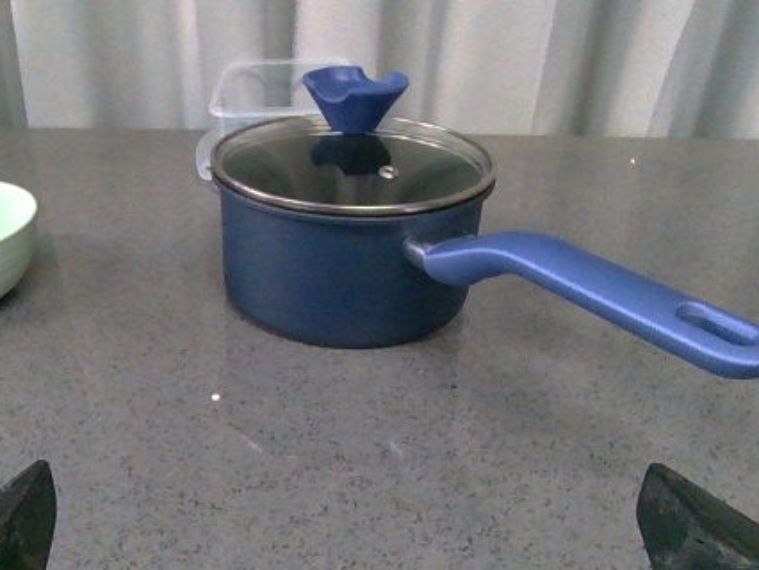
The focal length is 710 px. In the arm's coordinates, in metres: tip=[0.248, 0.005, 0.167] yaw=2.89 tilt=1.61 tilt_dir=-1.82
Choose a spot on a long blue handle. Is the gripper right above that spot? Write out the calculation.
Long blue handle: at (724, 344)
Going straight down, the gripper lands: below the picture
Gap right in the picture ~ 0.146 m
Gap up in the picture ~ 0.136 m
Picture right, in the arm's axes = (cos(yaw), sin(yaw)) = (cos(2.89), sin(2.89)) = (-0.969, 0.249)
Picture up, in the arm's axes = (-sin(yaw), cos(yaw)) = (-0.249, -0.969)
Move = gap right * picture right + gap up * picture up = 0.146 * (-0.969, 0.249) + 0.136 * (-0.249, -0.969) = (-0.175, -0.095) m
Goal = tip + move = (0.248, 0.005) + (-0.175, -0.095) = (0.073, -0.090) m
Length of the move = sqrt((-0.175)**2 + (-0.095)**2) = 0.199 m
Lined up (within 0.02 m)? 0.199 >= 0.02, so no
